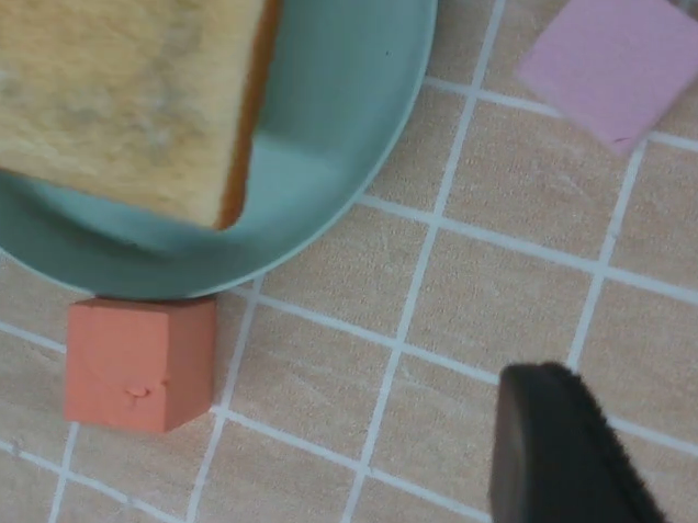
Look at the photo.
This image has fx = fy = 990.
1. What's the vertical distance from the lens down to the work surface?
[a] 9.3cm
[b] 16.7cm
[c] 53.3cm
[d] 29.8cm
d
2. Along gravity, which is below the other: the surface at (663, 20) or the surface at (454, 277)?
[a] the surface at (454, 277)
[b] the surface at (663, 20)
a
